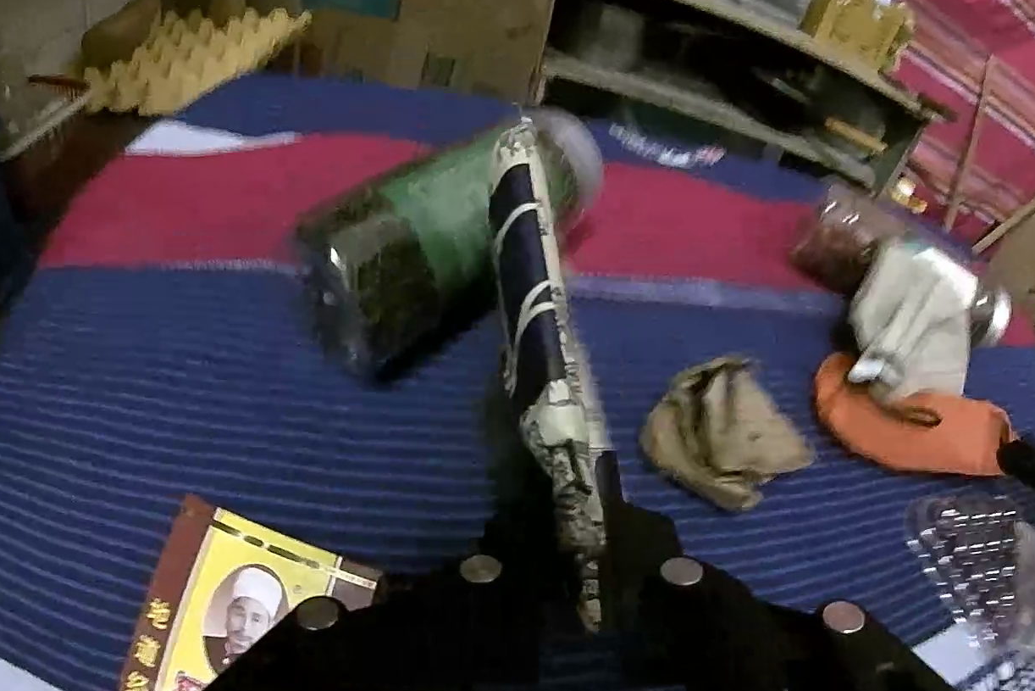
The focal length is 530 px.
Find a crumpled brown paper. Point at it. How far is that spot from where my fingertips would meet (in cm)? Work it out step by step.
Where the fingertips would meet: at (577, 479), depth ≈ 13.1 cm
Crumpled brown paper: at (719, 431), depth ≈ 16.0 cm
Ahead = object depth - fingertip depth = 16.0 - 13.1 = 2.9 cm
Right of the fingertips ≈ 4.5 cm
Down from the fingertips ≈ -0.7 cm
Distance = sqrt(ahead^2 + right^2 + down^2) = sqrt(2.9^2 + 4.5^2 + (-0.7)^2) = 5.4 cm
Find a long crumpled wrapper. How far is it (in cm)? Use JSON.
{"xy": [551, 346], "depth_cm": 9.6}
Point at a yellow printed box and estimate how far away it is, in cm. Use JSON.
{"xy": [239, 615], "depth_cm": 9.4}
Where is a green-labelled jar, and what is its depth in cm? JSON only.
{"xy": [427, 244], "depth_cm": 15.7}
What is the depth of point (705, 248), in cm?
27.1
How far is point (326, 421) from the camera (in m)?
0.157
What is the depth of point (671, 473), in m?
0.171
